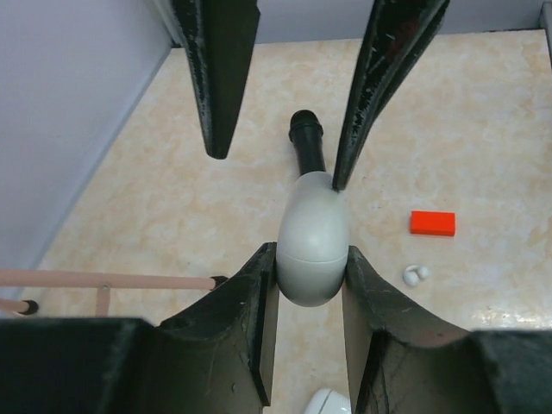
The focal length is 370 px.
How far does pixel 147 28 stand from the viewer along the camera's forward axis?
2.613ft

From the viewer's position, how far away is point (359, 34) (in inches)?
28.15

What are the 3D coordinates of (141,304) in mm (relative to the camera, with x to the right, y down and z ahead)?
(-171, 125, 494)

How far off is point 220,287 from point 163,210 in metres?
0.495

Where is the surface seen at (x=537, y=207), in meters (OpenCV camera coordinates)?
(0.307, 0.001, 0.409)

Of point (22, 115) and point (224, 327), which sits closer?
point (224, 327)

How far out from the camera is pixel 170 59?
0.797 metres

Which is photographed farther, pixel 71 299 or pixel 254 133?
pixel 254 133

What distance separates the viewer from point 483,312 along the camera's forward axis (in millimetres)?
368

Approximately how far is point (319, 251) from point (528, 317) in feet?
1.167

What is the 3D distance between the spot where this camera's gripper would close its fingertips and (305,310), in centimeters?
29.5

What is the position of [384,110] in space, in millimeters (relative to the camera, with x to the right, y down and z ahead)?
(166, -147, 556)

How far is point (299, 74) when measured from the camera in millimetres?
657

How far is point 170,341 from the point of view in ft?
0.140

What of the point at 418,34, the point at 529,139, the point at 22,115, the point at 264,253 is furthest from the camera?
the point at 22,115

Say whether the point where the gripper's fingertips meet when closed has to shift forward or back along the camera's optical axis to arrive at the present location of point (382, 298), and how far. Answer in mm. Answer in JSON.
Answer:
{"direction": "back", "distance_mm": 60}

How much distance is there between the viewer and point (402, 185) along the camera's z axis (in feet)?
1.566

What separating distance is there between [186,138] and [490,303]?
0.513 m

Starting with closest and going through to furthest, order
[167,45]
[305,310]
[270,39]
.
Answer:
[305,310] → [270,39] → [167,45]

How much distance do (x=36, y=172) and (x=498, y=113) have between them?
69.6cm

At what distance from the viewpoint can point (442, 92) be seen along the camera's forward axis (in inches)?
21.43

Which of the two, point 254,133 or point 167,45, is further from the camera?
point 167,45

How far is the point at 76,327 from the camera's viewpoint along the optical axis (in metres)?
0.036

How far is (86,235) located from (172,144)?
0.195m

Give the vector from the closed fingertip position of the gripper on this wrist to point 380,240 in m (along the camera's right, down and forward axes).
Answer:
(0.115, 0.021, 0.297)

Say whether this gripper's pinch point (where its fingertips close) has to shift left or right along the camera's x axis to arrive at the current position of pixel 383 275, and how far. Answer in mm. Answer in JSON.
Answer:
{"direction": "right", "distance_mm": 111}

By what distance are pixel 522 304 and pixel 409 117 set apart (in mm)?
296
